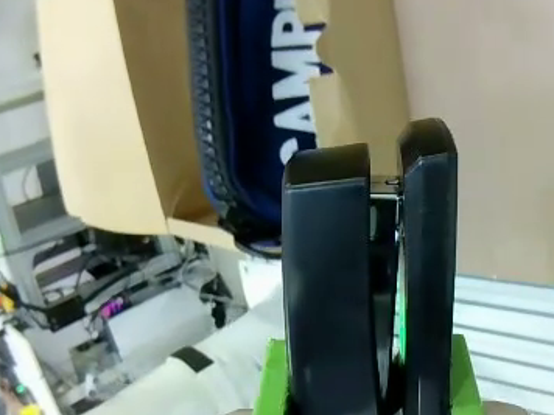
(1) In this picture, how far from the camera is the stapler at x=366, y=300 in centimetres?
Solution: The camera is 11.0 centimeters from the stapler at x=366, y=300.
(2) is the pencil case at x=245, y=67 nearer to camera compared to the point at x=181, y=81
Write 1 for yes and 0 for no.
Solution: 1
(3) Please tell me the depth of the point at x=224, y=173 as seen from the camera. Report lengths in centimetres.
Solution: About 33.1 centimeters.
(4) Is the point at x=512, y=81 in excess of 17 centimeters from the lens? Write 1 for yes and 0 for no.
Solution: 1
(5) Figure out whether the point at x=217, y=70 or the point at x=100, y=292 is nearer the camera.
Solution: It looks like the point at x=217, y=70 is nearer.
(6) Please tell me the depth of the point at x=16, y=247 as seen from the camera. Report lengths in centimetres.
Solution: 184.8 centimeters, roughly.
(7) distance from camera to the point at x=445, y=411 in centimetres?
Solution: Roughly 11.5 centimeters.
